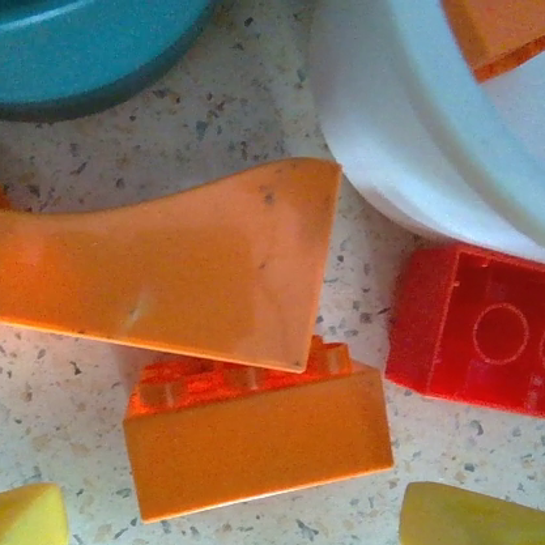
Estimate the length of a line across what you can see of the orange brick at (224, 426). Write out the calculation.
Actual span ~ 4.8 cm
Edges: (127, 447), (383, 394)
Span in pixels = sqrt((383 - 127)**2 + (447 - 394)**2) = 261 px
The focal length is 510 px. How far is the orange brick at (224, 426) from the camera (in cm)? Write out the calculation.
Distance = focal length * actual span / span in pixels = 510 * 4.8 / 261 = 9.4 cm
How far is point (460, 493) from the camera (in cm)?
8.3
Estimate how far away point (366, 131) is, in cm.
8.7
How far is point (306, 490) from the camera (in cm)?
12.7
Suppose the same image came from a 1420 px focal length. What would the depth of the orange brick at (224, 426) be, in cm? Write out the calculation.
Distance = focal length * actual span / span in pixels = 1420 * 4.8 / 261 = 26.1 cm
